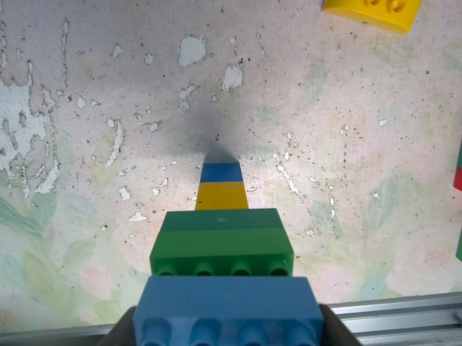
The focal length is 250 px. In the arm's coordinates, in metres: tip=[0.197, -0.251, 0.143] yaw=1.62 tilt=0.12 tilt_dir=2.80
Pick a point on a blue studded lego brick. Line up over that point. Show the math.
Blue studded lego brick: at (212, 325)
Where the gripper would land: (228, 309)
Error right in the image ≈ -0.006 m
Error up in the image ≈ 0.015 m (measured parallel to the ground, though from here the point appears below the landing spot)
Image right, in the arm's axes = (cos(yaw), sin(yaw)) = (cos(1.62), sin(1.62)) = (-0.049, 0.999)
Image up, in the arm's axes = (-sin(yaw), cos(yaw)) = (-0.999, -0.049)
Move = error right · image right + error up · image up = -0.006 · (-0.049, 0.999) + 0.015 · (-0.999, -0.049) = (-0.015, -0.007) m
New position = tip + move = (0.197, -0.251) + (-0.015, -0.007) = (0.182, -0.258) m
Distance to move = √((-0.015)² + (-0.007)²) = 0.017 m
Already lined up (within 0.02 m)? 0.017 < 0.02, so yes
